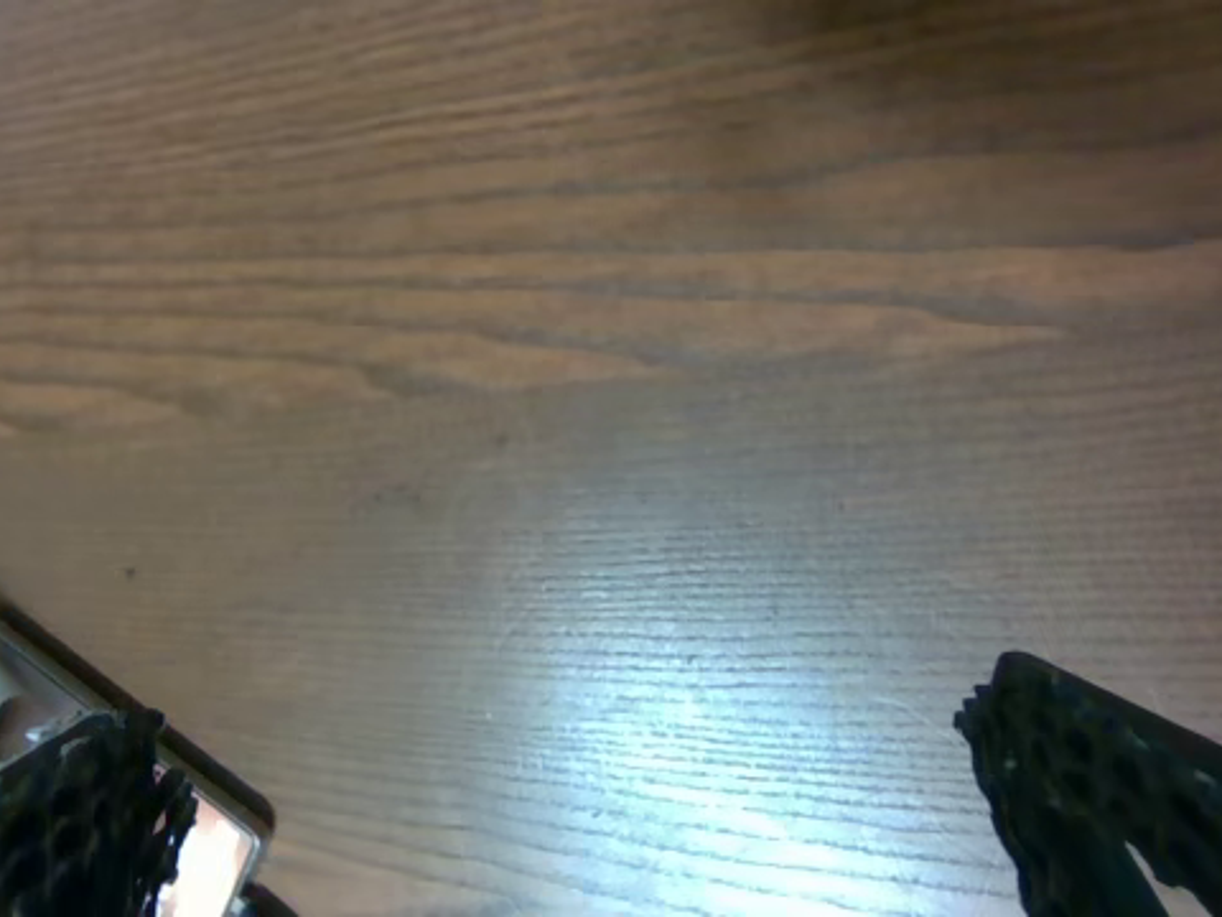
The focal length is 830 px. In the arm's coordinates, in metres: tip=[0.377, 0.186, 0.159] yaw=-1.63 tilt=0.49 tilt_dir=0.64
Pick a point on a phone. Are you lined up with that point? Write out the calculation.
Phone: pixel (24, 686)
Where the gripper would land: (715, 540)
Gap right in the image: about -0.282 m
Gap up in the image: about -0.077 m
Image right, in the arm's axes = (cos(yaw), sin(yaw)) = (cos(-1.63), sin(-1.63)) = (-0.059, -0.998)
Image up, in the arm's axes = (-sin(yaw), cos(yaw)) = (0.998, -0.059)
Move = gap right * image right + gap up * image up = -0.282 * (-0.059, -0.998) + (-0.077) * (0.998, -0.059) = (-0.060, 0.286) m
Goal = tip + move = (0.377, 0.186) + (-0.060, 0.286) = (0.317, 0.472) m
Distance to move = sqrt((-0.060)^2 + 0.286^2) = 0.292 m
Lined up (within 0.02 m)? 0.292 >= 0.02, so no
